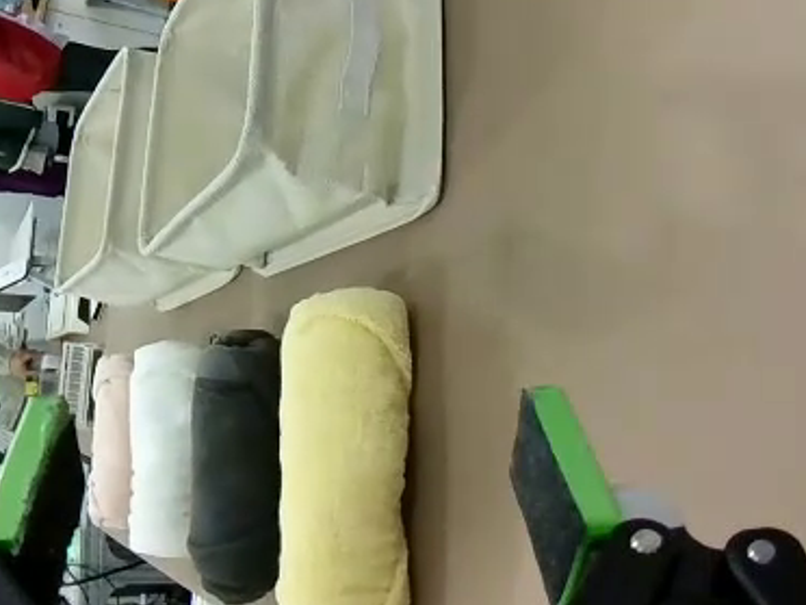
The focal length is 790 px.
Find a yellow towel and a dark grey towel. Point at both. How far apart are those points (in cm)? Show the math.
Yellow towel: at (345, 345), depth: about 44.3 cm
Dark grey towel: at (235, 534), depth: about 54.8 cm
Offset across the image: about 18.0 cm
Depth offset = 54.8 - 44.3 = 10.5 cm
Total distance = sqrt(offset across the image^2 + depth offset^2) = sqrt(18.0^2 + 10.5^2) = 20.8 cm
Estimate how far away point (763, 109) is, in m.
0.282
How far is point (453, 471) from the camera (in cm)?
42.5
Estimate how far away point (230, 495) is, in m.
0.559
